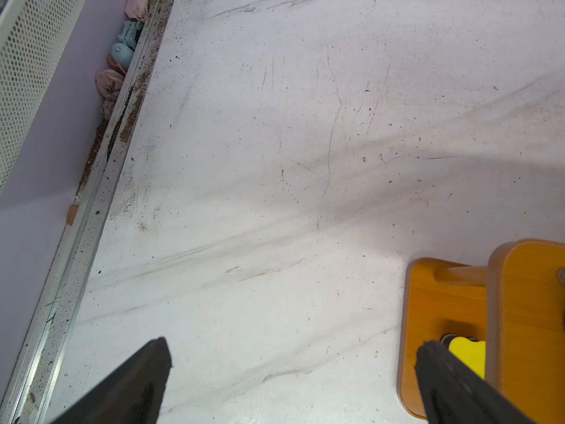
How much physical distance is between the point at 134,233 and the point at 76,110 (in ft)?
0.659

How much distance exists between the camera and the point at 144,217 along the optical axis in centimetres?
31.9

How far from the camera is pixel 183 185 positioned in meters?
0.322

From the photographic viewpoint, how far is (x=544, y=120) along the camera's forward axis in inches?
10.96

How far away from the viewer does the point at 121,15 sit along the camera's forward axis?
42.1 centimetres

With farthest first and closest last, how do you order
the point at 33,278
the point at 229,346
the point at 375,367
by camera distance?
1. the point at 33,278
2. the point at 229,346
3. the point at 375,367

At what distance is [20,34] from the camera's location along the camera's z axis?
0.530 feet

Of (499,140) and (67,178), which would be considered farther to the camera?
(67,178)

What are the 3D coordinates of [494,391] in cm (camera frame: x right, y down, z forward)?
(5.7, 4.5, 6.6)

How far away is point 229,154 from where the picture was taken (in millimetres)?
323

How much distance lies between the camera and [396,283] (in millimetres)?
263

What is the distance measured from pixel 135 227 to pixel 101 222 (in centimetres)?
5.8

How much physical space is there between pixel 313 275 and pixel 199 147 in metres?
0.204

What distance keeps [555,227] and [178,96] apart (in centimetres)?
46.4

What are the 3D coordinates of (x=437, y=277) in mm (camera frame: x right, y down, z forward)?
(154, 61, 248)

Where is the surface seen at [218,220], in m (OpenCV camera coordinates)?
(-0.074, 0.010, 0.305)

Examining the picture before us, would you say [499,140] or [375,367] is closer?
[375,367]

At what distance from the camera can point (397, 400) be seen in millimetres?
241

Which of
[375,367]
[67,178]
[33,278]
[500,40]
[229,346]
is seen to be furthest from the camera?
[67,178]

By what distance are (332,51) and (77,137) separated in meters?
0.373

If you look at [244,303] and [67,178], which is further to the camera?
[67,178]

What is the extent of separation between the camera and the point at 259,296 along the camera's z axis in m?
0.280

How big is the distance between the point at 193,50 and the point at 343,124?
0.769 ft
